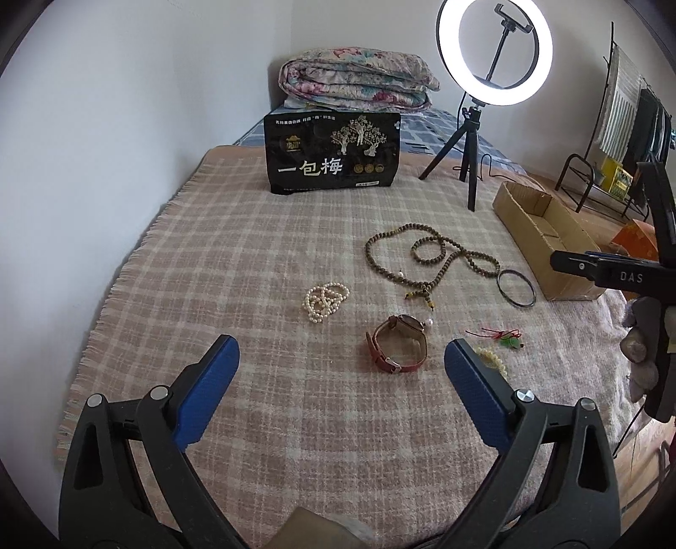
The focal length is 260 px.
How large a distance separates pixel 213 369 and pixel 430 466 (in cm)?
20.5

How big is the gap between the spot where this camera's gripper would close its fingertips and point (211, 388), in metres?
0.07

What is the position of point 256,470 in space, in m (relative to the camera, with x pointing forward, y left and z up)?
(0.162, 0.070, -0.171)

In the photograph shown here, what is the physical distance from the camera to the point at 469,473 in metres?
0.16

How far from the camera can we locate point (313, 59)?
0.85 m

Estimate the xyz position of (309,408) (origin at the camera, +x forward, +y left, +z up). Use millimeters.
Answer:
(207, 27, -125)

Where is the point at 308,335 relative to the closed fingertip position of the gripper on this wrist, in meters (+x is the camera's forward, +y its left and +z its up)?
(0.128, 0.031, -0.035)

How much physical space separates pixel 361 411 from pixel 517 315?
9.30 inches

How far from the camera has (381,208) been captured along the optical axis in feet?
1.40

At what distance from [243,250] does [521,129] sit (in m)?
2.15

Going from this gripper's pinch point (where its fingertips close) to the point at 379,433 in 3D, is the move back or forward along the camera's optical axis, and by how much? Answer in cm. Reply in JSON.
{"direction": "forward", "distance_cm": 6.3}

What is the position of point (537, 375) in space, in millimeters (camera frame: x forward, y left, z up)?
(222, -234, -128)

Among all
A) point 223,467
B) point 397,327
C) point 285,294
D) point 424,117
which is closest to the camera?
point 223,467

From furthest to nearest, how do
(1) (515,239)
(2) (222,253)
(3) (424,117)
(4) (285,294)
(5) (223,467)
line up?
(3) (424,117)
(1) (515,239)
(2) (222,253)
(4) (285,294)
(5) (223,467)

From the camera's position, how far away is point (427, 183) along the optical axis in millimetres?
508

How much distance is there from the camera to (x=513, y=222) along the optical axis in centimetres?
38.7

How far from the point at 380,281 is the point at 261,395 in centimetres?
18.8

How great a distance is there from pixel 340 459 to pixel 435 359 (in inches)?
5.38

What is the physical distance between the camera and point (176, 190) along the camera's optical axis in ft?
1.47

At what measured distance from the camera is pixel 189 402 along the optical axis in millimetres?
64

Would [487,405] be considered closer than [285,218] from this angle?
Yes

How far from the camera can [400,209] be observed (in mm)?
427

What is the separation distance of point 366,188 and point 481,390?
43.9 centimetres

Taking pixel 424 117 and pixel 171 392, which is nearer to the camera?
pixel 171 392

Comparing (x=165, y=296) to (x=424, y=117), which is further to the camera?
(x=424, y=117)

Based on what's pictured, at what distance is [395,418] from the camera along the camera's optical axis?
0.667ft

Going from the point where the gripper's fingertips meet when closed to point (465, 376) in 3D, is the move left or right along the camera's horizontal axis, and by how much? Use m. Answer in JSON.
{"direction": "right", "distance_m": 0.049}
